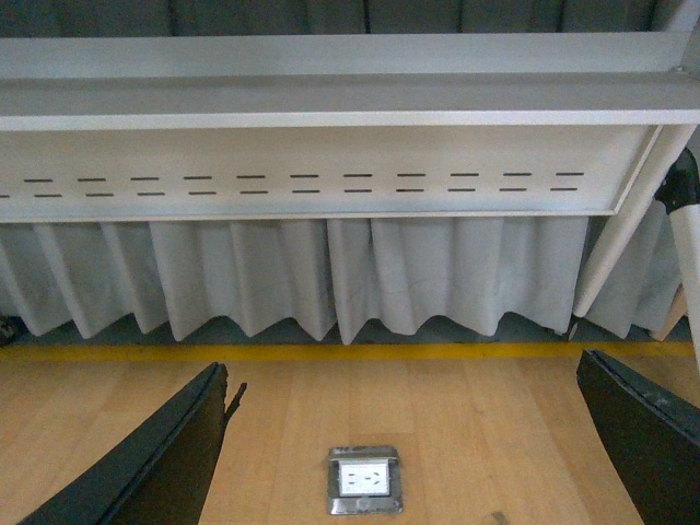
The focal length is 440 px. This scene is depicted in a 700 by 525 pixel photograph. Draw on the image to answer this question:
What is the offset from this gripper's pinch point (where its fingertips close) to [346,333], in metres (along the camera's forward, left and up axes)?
(0.816, 0.018, -0.115)

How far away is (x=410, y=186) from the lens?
780 millimetres

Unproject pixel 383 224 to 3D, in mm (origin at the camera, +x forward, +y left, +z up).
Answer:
(824, -61, 81)

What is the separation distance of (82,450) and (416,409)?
61.5 cm

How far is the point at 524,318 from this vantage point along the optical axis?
0.98 m

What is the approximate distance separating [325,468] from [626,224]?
0.68m

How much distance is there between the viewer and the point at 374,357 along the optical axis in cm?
95.7

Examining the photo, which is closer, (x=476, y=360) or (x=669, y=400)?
(x=669, y=400)

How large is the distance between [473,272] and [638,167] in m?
0.34

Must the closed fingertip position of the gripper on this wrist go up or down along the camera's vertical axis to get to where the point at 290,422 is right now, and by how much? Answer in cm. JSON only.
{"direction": "down", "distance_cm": 26.8}

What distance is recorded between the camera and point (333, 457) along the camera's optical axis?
738 mm

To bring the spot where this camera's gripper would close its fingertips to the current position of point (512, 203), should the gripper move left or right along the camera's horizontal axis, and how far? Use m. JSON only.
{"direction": "right", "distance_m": 0.285}

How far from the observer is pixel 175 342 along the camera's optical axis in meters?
1.00

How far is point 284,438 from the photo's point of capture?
30.94 inches

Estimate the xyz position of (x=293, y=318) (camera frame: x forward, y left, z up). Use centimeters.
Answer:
(99.9, 13.1, -11.7)

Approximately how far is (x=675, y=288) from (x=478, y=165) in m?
0.49

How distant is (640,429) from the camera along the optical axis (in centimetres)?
8.0

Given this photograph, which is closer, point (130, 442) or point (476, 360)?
point (130, 442)

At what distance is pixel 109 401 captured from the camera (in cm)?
86.7

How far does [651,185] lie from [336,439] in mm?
677

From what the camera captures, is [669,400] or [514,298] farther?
[514,298]

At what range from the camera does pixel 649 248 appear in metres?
0.83

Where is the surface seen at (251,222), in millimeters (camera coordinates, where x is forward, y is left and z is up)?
(835, 191, 87)

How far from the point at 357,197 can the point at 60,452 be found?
704mm

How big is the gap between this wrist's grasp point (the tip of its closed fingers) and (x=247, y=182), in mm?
701
